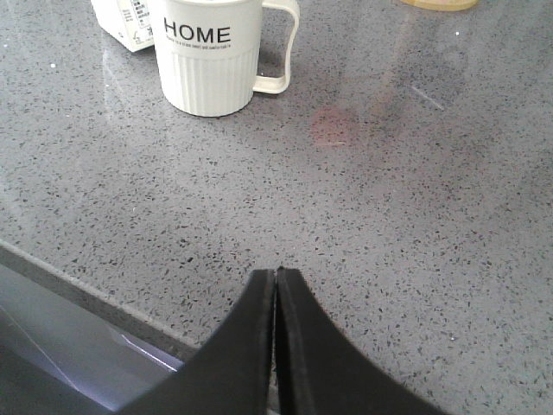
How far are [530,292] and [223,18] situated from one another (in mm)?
252

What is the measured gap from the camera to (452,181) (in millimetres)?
314

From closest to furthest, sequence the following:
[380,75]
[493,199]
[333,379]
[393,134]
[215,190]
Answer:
[333,379]
[215,190]
[493,199]
[393,134]
[380,75]

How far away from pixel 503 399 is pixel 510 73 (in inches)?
12.56

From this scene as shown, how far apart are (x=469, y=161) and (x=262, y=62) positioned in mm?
196

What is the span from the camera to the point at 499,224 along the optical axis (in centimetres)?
29.1

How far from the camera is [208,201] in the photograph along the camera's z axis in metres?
0.279

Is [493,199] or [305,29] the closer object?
[493,199]

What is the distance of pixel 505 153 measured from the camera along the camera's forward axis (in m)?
0.341

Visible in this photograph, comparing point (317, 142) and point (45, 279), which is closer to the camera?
point (45, 279)

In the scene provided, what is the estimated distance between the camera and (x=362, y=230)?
27.5cm

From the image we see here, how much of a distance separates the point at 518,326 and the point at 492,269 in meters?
0.037

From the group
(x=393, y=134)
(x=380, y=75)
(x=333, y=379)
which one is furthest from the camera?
(x=380, y=75)

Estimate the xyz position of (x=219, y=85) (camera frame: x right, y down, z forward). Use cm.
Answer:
(-4.0, -8.1, 30.8)

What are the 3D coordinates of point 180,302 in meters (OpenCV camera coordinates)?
(-0.051, 0.057, 0.233)

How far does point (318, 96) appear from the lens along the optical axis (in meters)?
0.364

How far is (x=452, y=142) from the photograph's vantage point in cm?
34.3

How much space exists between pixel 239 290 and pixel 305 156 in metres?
0.121

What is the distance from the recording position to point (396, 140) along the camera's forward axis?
1.107ft

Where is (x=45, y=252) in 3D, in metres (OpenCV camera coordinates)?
(-0.131, 0.031, 0.246)

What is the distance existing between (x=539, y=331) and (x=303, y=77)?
25.9 cm

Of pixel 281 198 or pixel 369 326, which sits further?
pixel 281 198

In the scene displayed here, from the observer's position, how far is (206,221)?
26.8 cm
